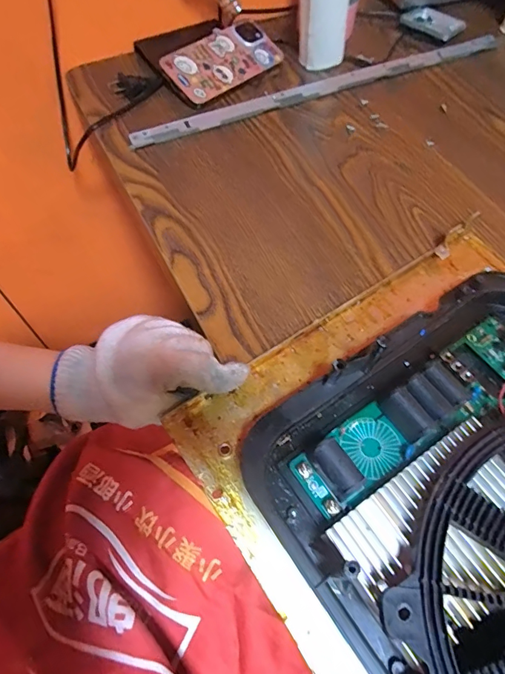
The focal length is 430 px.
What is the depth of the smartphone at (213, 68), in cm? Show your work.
Edge pixels: (174, 85), (267, 35)
True size across the view ≈ 12.2 cm
Size in pixels = √((267 - 174)² + (85 - 35)²) = 106 px
Distance from the camera = focal length × true size / size in pixels = 430 × 12.2 / 106 = 49.5 cm
